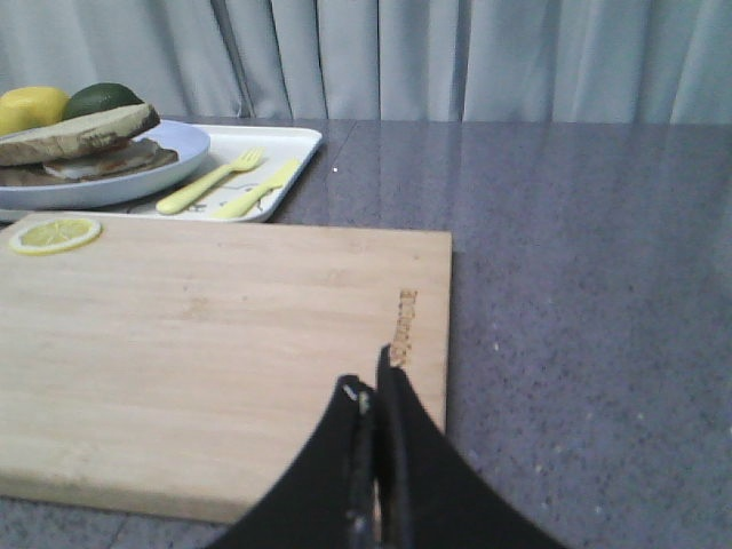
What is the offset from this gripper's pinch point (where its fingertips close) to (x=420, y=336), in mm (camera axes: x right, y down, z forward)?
(28, 8, 179)

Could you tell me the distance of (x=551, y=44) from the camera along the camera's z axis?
68.7 cm

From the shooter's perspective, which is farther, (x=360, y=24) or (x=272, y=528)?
(x=360, y=24)

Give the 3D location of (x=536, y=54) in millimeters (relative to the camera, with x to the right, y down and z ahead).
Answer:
(213, -252, 691)

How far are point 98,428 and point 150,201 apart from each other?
297 mm

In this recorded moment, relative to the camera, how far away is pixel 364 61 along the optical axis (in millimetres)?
719

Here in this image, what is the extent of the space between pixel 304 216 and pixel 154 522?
29.4 centimetres

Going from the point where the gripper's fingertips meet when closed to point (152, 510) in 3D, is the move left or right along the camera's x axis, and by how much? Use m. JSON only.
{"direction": "left", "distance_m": 0.084}

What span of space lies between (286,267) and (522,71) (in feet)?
1.575

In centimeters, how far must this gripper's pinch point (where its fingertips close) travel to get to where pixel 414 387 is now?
14.8

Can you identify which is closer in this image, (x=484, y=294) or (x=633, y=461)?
(x=633, y=461)

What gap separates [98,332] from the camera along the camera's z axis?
306mm

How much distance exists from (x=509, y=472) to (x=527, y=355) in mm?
83

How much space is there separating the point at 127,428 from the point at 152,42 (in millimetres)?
650

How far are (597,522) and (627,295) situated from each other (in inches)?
7.00

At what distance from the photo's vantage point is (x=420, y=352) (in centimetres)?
28.3

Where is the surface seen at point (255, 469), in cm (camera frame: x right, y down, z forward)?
(-4.2, 8.1, 22.1)

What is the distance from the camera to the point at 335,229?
0.412 metres

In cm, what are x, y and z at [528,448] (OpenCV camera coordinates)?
(7.3, 8.3, 24.9)

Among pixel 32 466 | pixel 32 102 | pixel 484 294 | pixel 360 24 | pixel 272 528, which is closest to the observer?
pixel 272 528

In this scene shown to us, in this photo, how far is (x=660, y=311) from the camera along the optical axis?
34.1 cm

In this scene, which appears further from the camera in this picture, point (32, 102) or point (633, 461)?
point (32, 102)

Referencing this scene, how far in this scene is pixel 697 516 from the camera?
21.8 cm

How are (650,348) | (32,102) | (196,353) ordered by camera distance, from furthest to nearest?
(32,102) → (650,348) → (196,353)

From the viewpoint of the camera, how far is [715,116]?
0.691 m

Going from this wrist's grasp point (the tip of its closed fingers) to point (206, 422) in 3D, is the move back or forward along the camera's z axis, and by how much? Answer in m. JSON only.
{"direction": "forward", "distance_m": 0.128}

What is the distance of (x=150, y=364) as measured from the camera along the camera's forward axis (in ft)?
0.919
